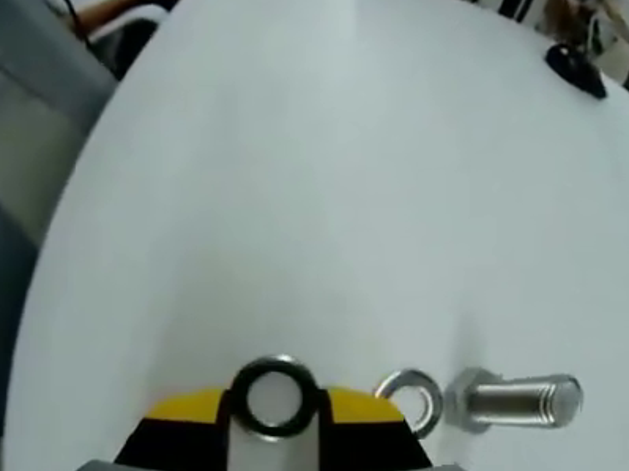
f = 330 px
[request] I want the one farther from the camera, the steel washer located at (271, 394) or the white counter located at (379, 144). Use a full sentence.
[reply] Seen from the camera, of the steel washer located at (271, 394) and the white counter located at (379, 144) the further one is the white counter.
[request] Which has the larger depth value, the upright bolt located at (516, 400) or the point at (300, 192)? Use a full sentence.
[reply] In this photo, of the upright bolt located at (516, 400) and the point at (300, 192), the more distant one is the point at (300, 192).
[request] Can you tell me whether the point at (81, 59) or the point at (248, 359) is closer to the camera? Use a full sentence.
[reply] Of the point at (248, 359) and the point at (81, 59), the one nearer the lens is the point at (248, 359).
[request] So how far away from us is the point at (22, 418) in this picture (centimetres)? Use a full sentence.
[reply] Measured from the camera, the point at (22, 418) is 10.3 cm away.
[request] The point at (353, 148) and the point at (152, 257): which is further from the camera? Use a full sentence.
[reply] Between the point at (152, 257) and the point at (353, 148), the one that lies farther from the camera is the point at (353, 148).
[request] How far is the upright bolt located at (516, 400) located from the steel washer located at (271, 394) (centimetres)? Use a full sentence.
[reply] In the real scene, the upright bolt located at (516, 400) and the steel washer located at (271, 394) are separated by 10.0 cm, point to point.
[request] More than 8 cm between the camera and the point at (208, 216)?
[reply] Yes
